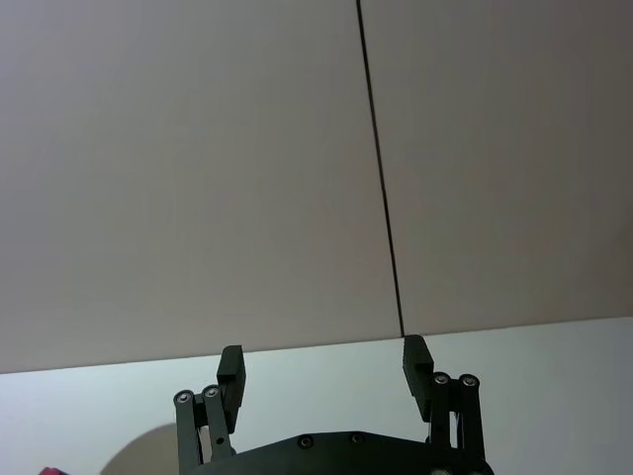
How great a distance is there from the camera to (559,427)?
1.191 feet

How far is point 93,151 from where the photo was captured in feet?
1.524

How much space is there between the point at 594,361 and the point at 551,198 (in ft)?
0.603

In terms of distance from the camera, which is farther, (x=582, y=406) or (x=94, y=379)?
(x=94, y=379)

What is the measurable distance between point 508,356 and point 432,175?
0.752 ft

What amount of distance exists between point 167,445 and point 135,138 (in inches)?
13.05

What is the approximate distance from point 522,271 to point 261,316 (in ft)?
1.101

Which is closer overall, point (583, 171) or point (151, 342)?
point (583, 171)

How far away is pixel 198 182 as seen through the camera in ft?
1.528

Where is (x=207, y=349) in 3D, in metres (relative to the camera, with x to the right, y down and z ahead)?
(-0.155, 0.163, 0.566)

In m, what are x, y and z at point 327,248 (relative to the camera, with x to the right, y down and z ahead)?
(0.017, 0.013, 0.481)

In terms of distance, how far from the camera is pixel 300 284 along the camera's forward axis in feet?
1.660

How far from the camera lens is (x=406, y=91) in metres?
0.401

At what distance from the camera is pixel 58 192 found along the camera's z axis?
0.490 meters

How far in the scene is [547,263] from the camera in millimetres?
456

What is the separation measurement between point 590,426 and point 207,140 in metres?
0.483

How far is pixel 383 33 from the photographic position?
382 mm

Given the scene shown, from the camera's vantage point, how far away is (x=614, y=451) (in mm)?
334

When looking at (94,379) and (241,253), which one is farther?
(94,379)

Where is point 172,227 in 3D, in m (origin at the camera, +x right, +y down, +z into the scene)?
(-0.180, -0.014, 0.494)

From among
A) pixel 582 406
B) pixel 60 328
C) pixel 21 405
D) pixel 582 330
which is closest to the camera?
pixel 582 406

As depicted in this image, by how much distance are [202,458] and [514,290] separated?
0.446 meters

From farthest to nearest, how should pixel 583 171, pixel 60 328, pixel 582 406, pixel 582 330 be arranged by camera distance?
1. pixel 60 328
2. pixel 582 330
3. pixel 583 171
4. pixel 582 406
